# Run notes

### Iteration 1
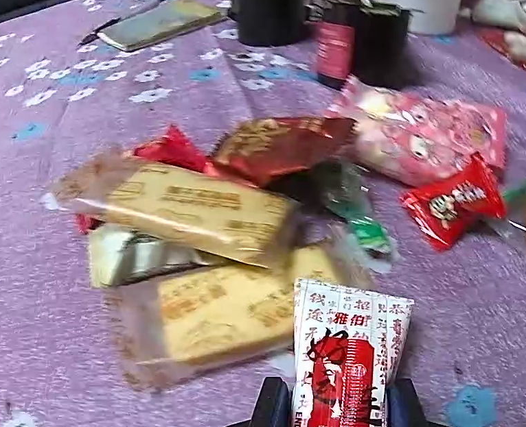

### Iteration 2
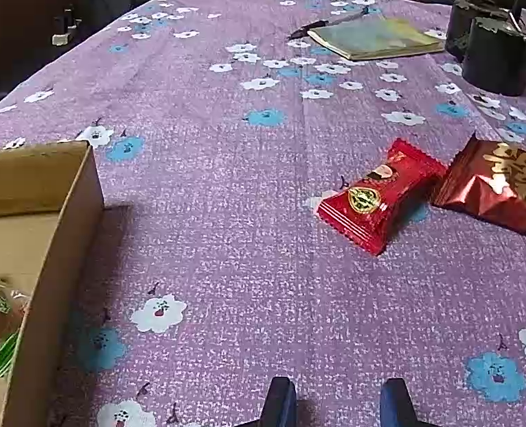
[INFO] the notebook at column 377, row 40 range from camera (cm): 35.9
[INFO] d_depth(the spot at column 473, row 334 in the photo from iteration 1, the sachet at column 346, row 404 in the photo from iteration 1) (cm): 3.3
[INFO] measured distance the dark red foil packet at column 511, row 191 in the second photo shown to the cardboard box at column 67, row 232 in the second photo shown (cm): 19.2
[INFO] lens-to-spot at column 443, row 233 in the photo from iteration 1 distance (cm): 16.8
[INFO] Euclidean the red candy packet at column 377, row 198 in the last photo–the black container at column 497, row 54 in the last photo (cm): 20.7
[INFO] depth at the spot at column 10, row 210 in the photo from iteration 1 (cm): 19.8
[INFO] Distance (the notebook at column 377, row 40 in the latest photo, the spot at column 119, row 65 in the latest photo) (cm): 23.6
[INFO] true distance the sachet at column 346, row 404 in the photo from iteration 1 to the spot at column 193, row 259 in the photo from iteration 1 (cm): 7.7
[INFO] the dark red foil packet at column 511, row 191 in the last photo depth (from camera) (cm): 17.1
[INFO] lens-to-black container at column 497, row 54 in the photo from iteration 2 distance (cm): 27.9
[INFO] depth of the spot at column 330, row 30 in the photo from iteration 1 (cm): 24.4
